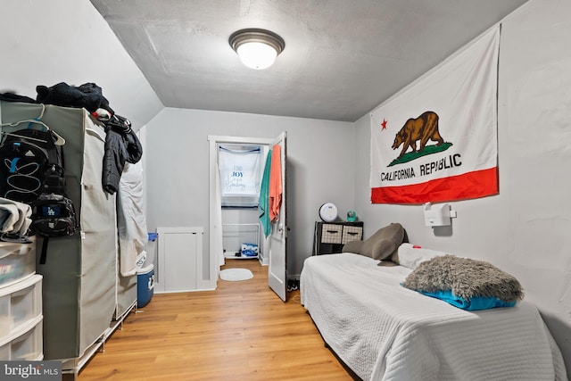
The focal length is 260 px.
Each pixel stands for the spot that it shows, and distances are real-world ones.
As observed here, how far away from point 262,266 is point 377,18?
4028mm

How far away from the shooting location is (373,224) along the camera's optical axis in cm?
333

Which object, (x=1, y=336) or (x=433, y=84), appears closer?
(x=1, y=336)

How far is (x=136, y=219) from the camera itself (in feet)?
8.09

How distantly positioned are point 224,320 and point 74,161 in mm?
1851

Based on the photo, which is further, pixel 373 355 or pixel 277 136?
pixel 277 136

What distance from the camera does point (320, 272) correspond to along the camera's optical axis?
231 cm

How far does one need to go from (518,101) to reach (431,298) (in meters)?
1.38

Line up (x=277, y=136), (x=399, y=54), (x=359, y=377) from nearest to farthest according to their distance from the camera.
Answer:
1. (x=359, y=377)
2. (x=399, y=54)
3. (x=277, y=136)

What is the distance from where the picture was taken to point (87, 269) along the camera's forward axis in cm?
167

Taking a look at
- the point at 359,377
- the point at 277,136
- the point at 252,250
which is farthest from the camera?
the point at 252,250

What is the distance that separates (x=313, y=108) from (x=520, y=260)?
258cm

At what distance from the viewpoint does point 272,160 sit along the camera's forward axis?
3.47 metres

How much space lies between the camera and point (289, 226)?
370 cm

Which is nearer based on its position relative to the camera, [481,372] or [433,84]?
[481,372]

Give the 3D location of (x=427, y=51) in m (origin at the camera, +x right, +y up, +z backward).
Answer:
(1.16, 1.13, -2.09)

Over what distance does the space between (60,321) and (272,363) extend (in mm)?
1380

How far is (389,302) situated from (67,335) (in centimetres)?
197

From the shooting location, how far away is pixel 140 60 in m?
2.24

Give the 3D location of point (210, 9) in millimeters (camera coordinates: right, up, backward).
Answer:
(-483, 1161, -1643)

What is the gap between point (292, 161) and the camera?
12.3 ft

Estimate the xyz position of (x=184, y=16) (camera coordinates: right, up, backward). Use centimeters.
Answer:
(-68, 116, -171)

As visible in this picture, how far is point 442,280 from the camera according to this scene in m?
1.56
